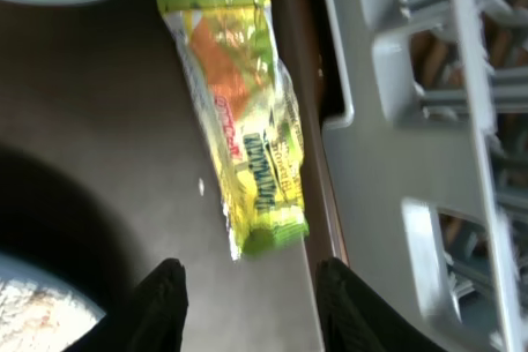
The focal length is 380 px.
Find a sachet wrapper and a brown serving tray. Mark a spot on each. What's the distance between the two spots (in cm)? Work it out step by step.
Sachet wrapper: at (239, 121), depth ≈ 18.6 cm
Brown serving tray: at (49, 133), depth ≈ 17.5 cm
Offset in the image plane ≈ 8.9 cm
Depth offset = 18.6 − 17.5 = 1.1 cm
Total distance = √(offset in the image plane² + depth offset²) = √(8.9² + 1.1²) = 9.0 cm
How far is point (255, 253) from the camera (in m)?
0.20
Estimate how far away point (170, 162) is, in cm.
19.2
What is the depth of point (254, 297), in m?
0.21
